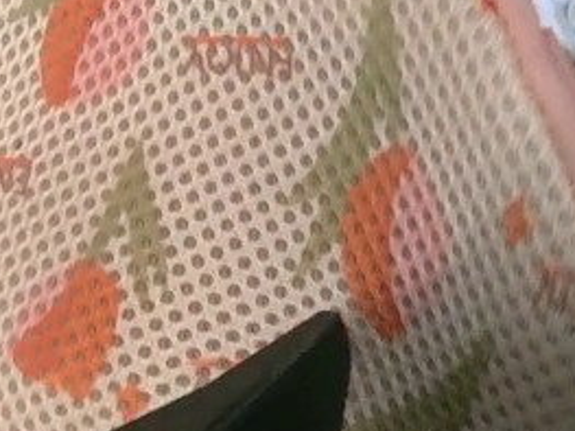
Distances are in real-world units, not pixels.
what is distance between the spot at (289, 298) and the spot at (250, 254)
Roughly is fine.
1 centimeter

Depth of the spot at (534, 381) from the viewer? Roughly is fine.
13 centimeters

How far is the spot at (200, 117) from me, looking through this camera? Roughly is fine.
16 centimeters

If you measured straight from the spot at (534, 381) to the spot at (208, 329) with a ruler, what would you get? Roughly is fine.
5 centimeters

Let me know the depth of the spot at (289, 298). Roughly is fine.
15 centimeters

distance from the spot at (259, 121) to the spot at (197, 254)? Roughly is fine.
2 centimeters

